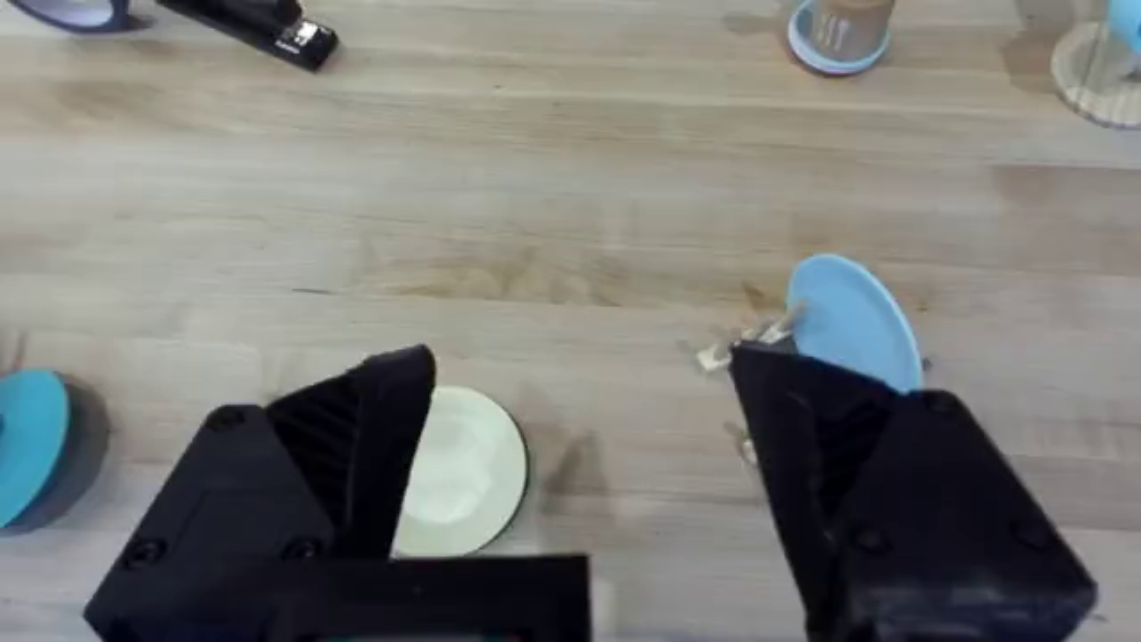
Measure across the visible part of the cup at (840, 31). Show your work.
Physical size ≈ 5.6 cm
Edges: (812, 31), (886, 31)
Size in the image = 886 − 812 = 74 px
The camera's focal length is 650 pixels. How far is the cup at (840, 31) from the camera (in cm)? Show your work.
Distance from the camera = focal length × physical size ÷ size in the image = 650 × 5.6 ÷ 74 = 49.2 cm
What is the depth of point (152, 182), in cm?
53.4
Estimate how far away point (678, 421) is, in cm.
45.6
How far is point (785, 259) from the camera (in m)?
0.49
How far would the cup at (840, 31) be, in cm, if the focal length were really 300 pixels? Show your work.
Distance from the camera = focal length × physical size ÷ size in the image = 300 × 5.6 ÷ 74 = 22.7 cm
